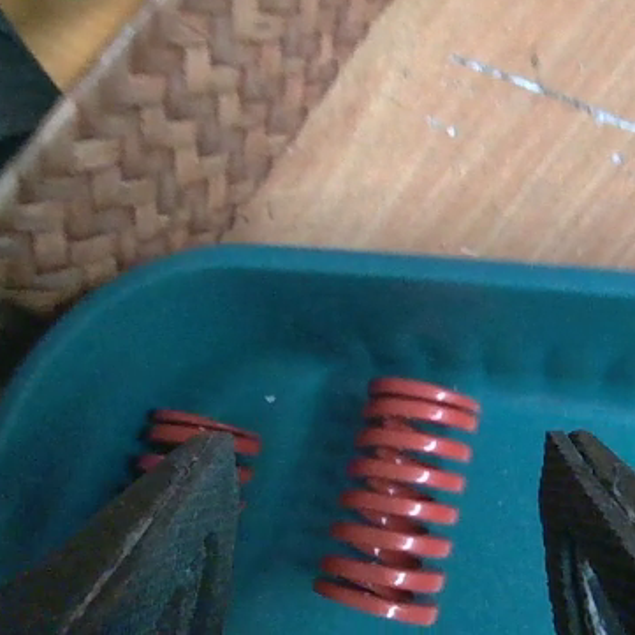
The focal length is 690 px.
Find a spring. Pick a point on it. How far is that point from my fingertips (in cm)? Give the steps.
Where the fingertips would meet: pixel (384, 462), depth ≈ 9.5 cm
Spring: pixel (380, 583), depth ≈ 15.1 cm
Forward = object depth - fingertip depth = 15.1 - 9.5 = 5.6 cm
Right of the fingertips ≈ 0.0 cm
Down from the fingertips ≈ 4.7 cm
Distance = √(forward² + right² + down²) = √(5.6² + 0.0² + 4.7²) = 7.3 cm
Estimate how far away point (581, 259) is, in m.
0.205
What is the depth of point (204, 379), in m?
0.188
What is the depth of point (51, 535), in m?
0.153
